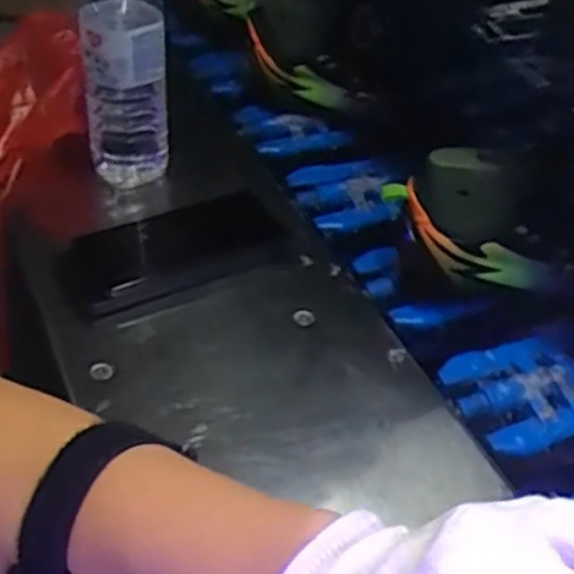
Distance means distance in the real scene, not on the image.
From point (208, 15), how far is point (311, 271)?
525 mm

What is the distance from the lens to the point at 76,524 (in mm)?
275

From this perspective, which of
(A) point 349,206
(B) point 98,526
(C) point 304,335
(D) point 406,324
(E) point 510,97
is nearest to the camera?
(B) point 98,526

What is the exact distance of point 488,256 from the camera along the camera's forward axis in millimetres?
661

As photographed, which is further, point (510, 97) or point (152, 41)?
point (510, 97)

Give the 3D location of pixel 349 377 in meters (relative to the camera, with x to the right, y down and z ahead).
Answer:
(0.044, 0.064, 0.588)

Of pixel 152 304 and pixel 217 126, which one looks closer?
pixel 152 304

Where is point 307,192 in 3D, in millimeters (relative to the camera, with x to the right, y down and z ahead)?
(21, -94, 828)

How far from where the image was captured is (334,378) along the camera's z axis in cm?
58.6

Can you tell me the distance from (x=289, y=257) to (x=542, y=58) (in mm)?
596

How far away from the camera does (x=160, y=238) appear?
67.8cm

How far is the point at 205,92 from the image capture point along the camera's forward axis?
973 millimetres

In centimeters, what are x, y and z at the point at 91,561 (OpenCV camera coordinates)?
(-6.3, 8.8, 26.9)

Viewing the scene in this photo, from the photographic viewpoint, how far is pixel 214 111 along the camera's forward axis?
93.6 centimetres

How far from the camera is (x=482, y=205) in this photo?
64.0 centimetres

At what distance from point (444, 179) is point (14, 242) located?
356mm

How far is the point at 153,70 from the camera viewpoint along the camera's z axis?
0.691 meters

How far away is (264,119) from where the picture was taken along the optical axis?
92.7 centimetres

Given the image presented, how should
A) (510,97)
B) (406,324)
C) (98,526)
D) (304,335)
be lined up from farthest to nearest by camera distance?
(510,97) → (406,324) → (304,335) → (98,526)

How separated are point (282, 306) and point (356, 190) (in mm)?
234

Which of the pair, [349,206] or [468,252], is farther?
[349,206]

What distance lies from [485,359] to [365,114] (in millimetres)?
349

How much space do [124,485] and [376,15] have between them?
0.739m
